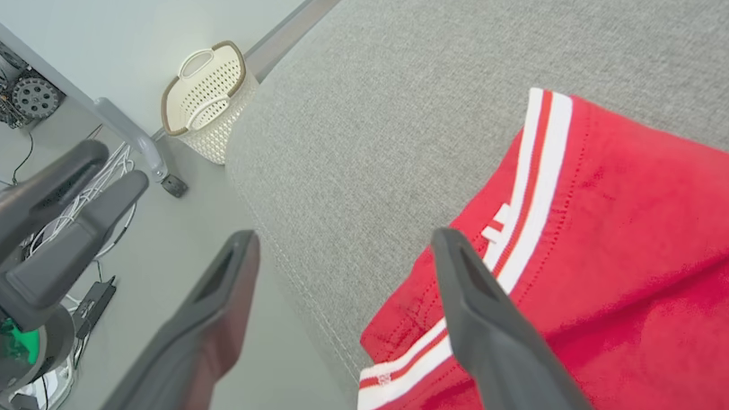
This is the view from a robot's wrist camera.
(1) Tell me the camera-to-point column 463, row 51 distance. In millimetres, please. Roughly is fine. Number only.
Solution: 316
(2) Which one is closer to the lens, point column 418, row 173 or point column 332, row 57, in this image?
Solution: point column 418, row 173
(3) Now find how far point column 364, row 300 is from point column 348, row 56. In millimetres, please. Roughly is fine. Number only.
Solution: 236
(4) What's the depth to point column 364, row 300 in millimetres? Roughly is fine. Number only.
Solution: 251
